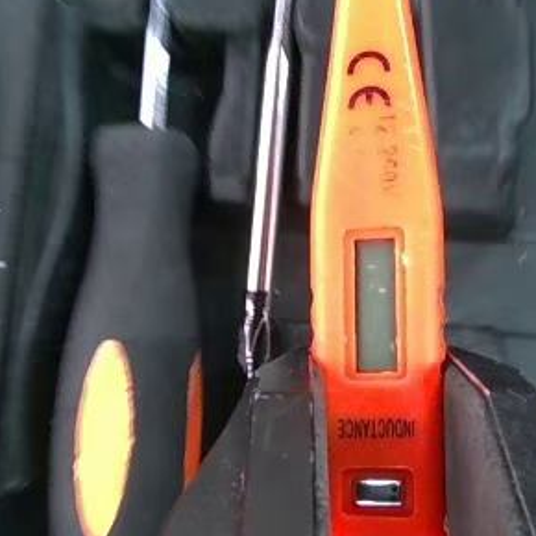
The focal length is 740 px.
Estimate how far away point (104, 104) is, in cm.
13.1
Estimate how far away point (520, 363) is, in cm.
13.8
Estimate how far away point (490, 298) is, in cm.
14.0
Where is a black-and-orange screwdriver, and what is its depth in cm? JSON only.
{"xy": [117, 462], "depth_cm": 11.3}
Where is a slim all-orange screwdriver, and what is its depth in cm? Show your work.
Position in the image: (374, 257)
Endpoints: (311, 279), (443, 277)
Size in the image = sqrt((443 - 311)^2 + (279 - 277)^2) = 132 px
Real size ≈ 1.6 cm
Depth = focal length * real size / size in the image = 740 * 1.6 / 132 = 9.0 cm
